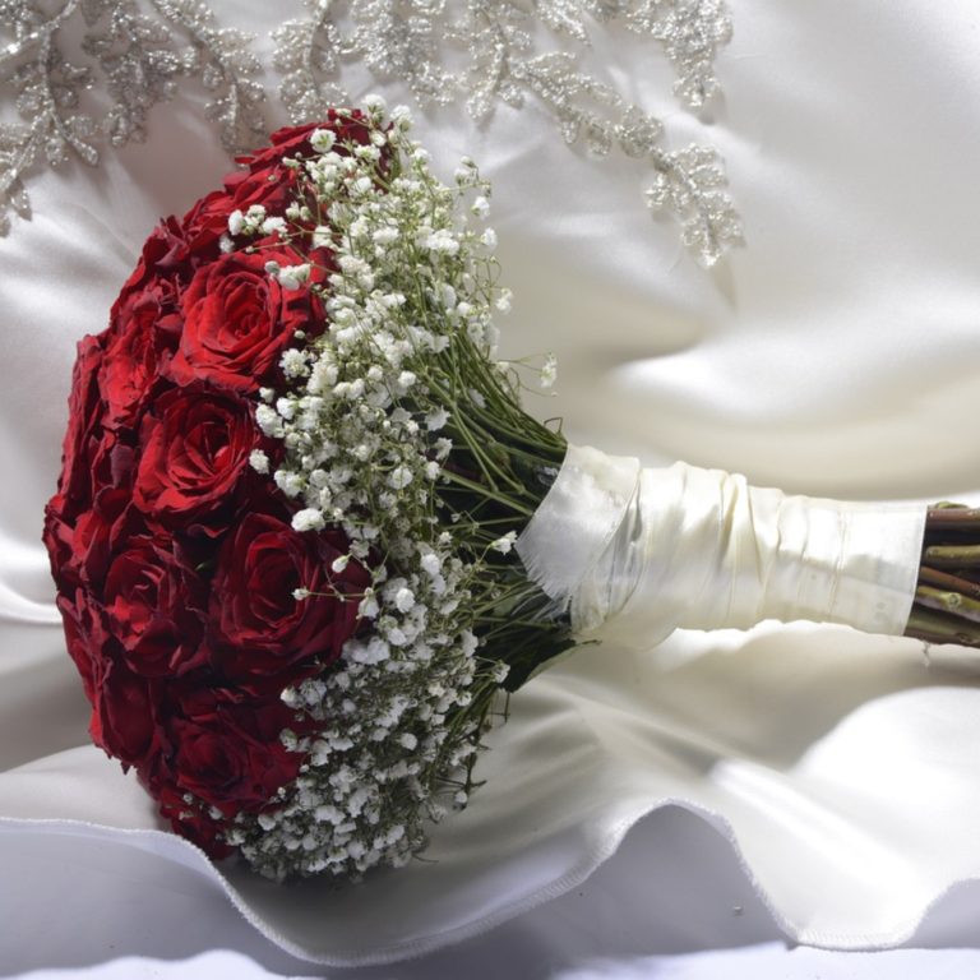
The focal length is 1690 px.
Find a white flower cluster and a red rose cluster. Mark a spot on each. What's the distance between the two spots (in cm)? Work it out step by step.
White flower cluster: at (386, 497), depth: about 53.6 cm
Red rose cluster: at (198, 511), depth: about 52.4 cm
Offset in the image plane: about 5.8 cm
Depth offset = 53.6 - 52.4 = 1.2 cm
Straight-line distance = sqrt(offset in the image plane^2 + depth offset^2) = sqrt(5.8^2 + 1.2^2) = 5.9 cm
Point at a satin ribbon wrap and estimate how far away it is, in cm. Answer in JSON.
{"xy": [712, 553], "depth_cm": 61.7}
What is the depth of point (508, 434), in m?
0.594
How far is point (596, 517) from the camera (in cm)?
59.8
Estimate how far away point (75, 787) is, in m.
0.632
